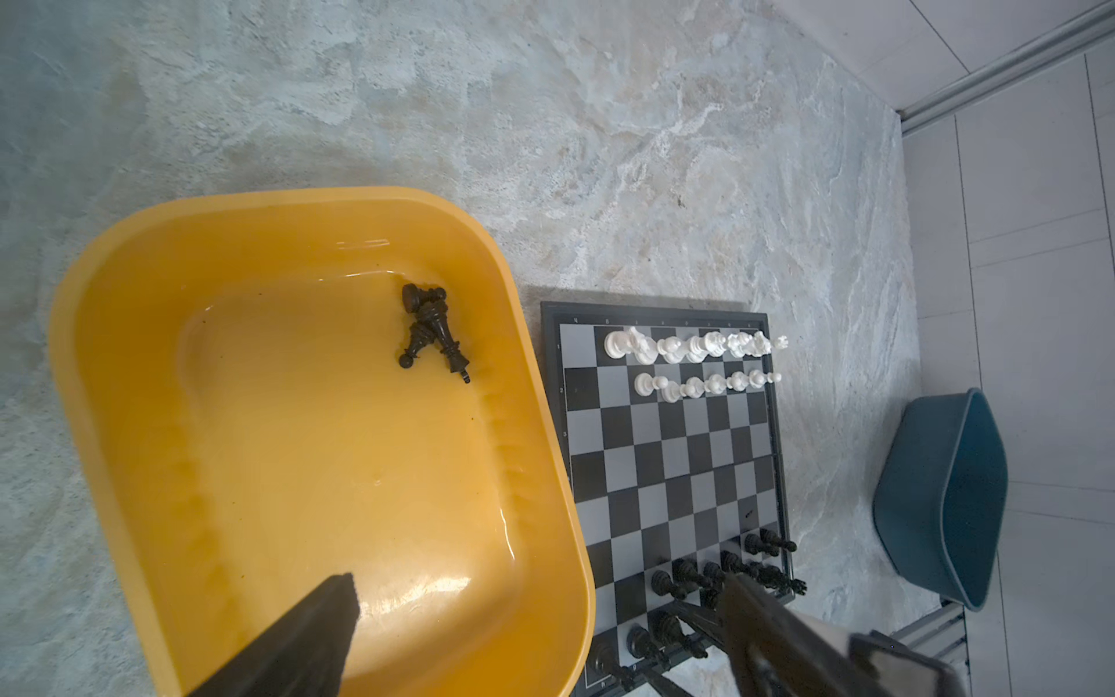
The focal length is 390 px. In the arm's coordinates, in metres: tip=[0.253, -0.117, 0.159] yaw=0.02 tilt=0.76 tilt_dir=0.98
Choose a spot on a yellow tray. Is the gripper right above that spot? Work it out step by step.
Yellow tray: pixel (90, 302)
Going straight down, the gripper lands at: (406, 498)
Offset right in the picture ≈ -0.115 m
Offset up in the picture ≈ 0.075 m
Picture right, in the arm's axes = (cos(yaw), sin(yaw)) = (cos(0.02), sin(0.02)) = (1.000, 0.020)
Picture up, in the arm's axes = (-sin(yaw), cos(yaw)) = (-0.020, 1.000)
Move = offset right × picture right + offset up × picture up = -0.115 × (1.000, 0.020) + 0.075 × (-0.020, 1.000) = (-0.117, 0.073) m
Goal = tip + move = (0.253, -0.117) + (-0.117, 0.073) = (0.136, -0.044) m
Distance to move = √((-0.117)² + 0.073²) = 0.138 m
Lined up (within 0.02 m)? 0.138 ≥ 0.02, so no
